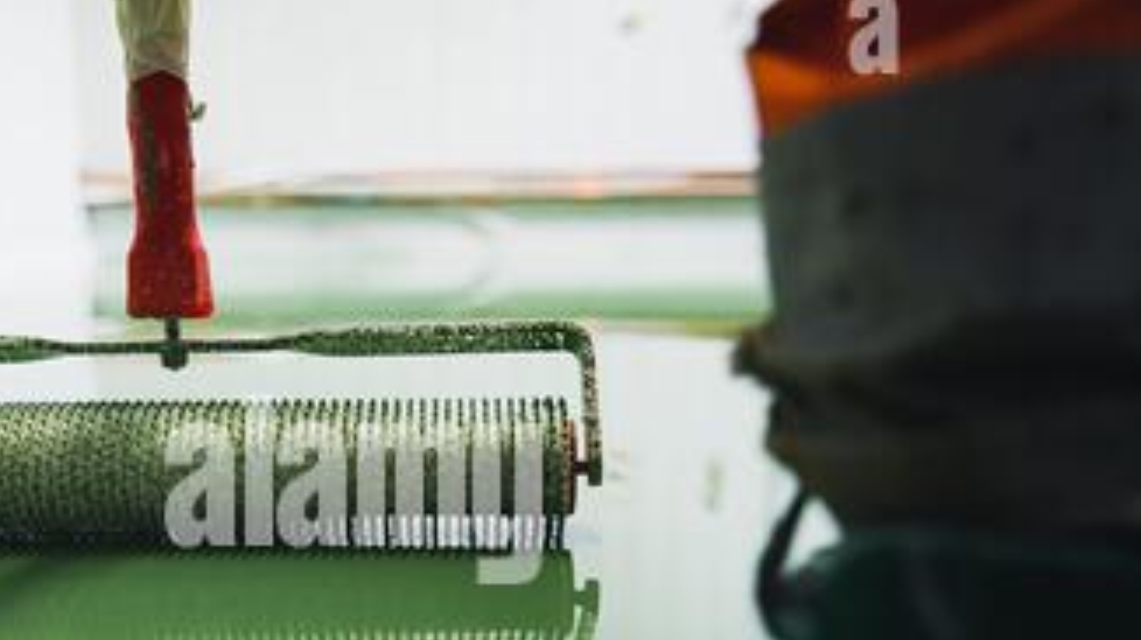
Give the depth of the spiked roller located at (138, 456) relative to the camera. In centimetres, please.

The depth is 72.5 centimetres.

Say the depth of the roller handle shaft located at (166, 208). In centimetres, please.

Estimated at 76.2 centimetres.

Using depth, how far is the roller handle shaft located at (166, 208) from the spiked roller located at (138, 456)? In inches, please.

It's about 3.5 inches.

